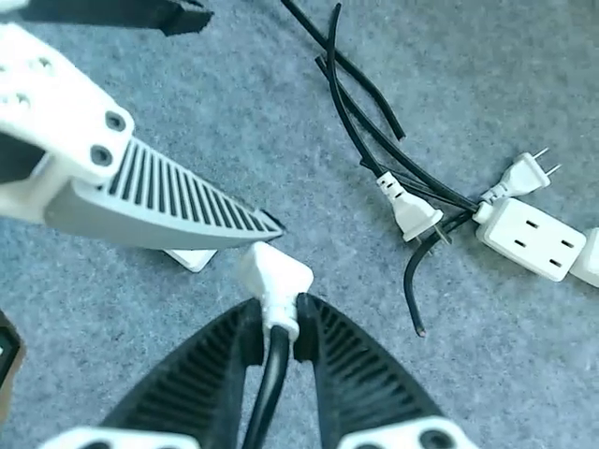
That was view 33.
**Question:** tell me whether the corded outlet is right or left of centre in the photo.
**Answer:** right

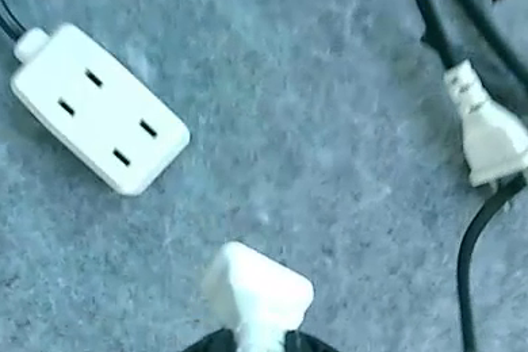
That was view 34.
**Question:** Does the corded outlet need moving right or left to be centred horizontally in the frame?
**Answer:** right

